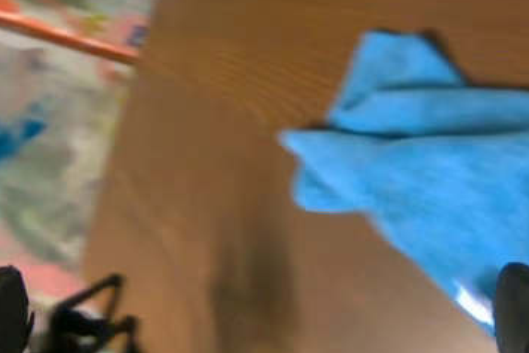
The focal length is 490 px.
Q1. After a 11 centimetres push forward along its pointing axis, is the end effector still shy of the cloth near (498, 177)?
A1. yes

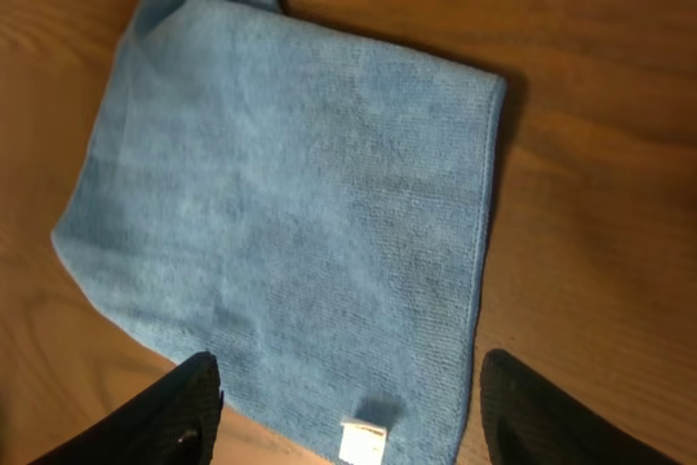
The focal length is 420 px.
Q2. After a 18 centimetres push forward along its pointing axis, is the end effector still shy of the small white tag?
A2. no

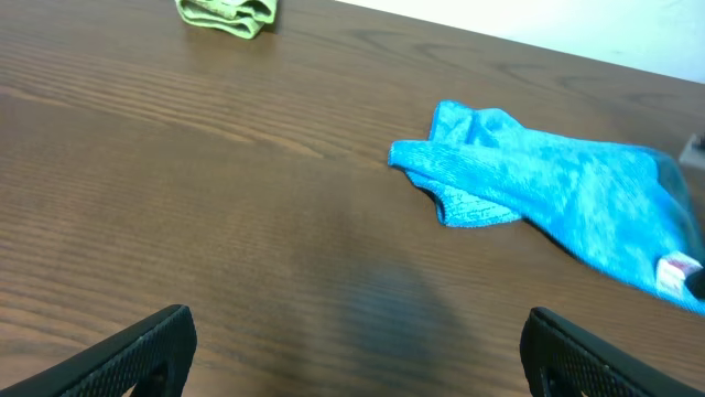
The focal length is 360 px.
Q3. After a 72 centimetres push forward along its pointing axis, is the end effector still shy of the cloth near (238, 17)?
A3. no

